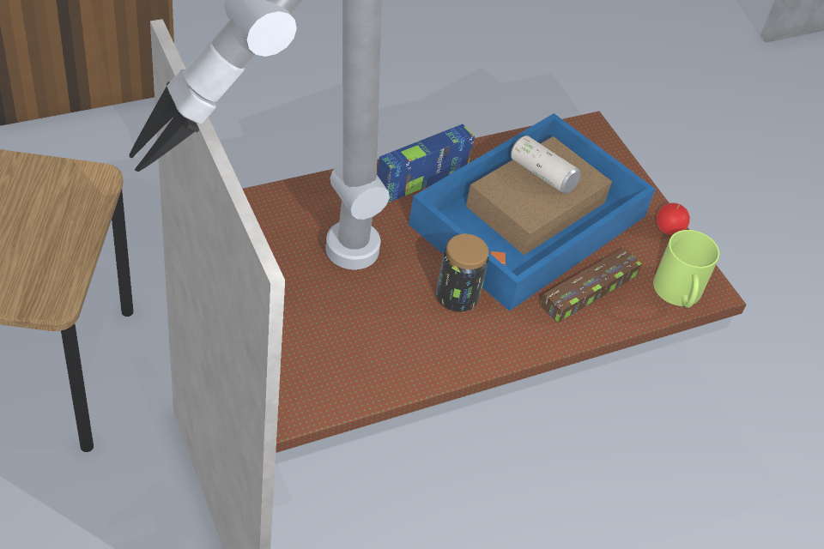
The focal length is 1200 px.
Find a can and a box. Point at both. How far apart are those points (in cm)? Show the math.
Can: pixel (545, 164), depth ≈ 220.8 cm
Box: pixel (535, 200), depth ≈ 220.0 cm
Offset across the image ≈ 7.0 cm
Depth offset = 220.8 - 220.0 = 0.8 cm
Straight-line distance = √(offset across the image² + depth offset²) = √(7.0² + 0.8²) = 7.0 cm
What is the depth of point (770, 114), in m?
3.61
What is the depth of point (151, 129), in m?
1.72
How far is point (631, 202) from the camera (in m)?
2.21
